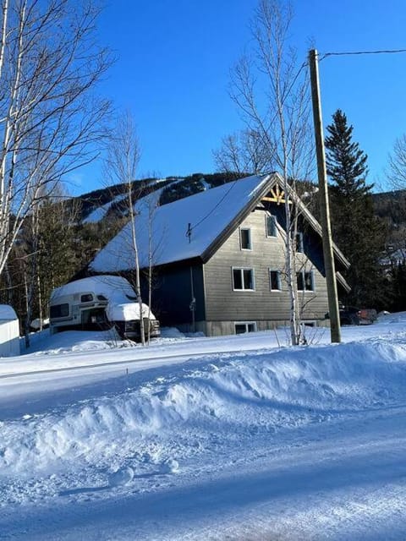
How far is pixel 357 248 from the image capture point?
47.8m

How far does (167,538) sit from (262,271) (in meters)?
27.3

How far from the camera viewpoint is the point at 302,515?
164 inches

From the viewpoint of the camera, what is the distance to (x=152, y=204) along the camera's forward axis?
97.3 feet

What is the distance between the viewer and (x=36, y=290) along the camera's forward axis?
38.9 metres

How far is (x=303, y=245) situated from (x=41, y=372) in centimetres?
2133

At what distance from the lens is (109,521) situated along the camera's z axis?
4.38 metres

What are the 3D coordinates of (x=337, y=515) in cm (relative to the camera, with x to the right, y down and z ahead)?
(96, 175, 416)

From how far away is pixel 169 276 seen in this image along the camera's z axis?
30.2 m

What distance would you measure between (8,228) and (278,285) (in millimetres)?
22172

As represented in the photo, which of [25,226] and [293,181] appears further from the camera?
[25,226]

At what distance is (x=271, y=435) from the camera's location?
22.4 ft

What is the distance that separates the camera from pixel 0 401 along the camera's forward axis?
905 centimetres

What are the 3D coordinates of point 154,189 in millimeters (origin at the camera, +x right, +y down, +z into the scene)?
(-3188, -5295, 38219)

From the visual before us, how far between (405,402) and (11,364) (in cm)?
1162

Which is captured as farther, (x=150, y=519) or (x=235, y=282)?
(x=235, y=282)

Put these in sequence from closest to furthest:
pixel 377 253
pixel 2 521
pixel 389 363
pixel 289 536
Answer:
pixel 289 536 → pixel 2 521 → pixel 389 363 → pixel 377 253

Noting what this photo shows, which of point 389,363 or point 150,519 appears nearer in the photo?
point 150,519

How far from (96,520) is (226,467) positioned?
1.62 meters

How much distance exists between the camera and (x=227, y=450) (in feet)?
20.8

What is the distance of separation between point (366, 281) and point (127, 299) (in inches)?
1043

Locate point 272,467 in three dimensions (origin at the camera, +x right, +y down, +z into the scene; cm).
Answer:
(65, 185, 545)

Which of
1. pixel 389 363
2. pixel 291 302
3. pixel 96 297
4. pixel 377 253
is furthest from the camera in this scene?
pixel 377 253
